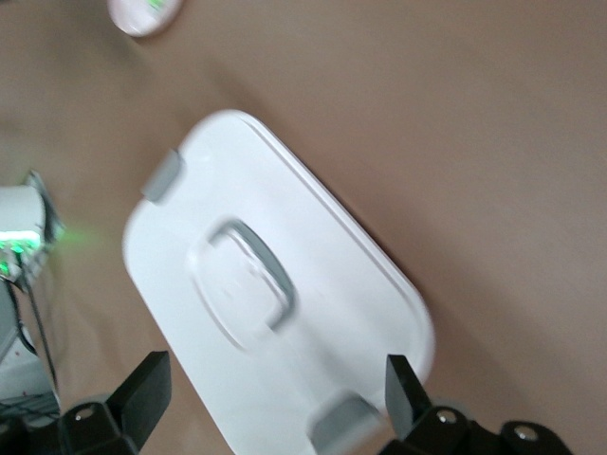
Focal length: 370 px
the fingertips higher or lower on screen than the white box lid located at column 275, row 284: lower
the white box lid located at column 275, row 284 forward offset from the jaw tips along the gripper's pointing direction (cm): 20.0
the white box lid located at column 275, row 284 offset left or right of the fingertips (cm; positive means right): -1.7
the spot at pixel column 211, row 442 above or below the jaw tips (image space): below
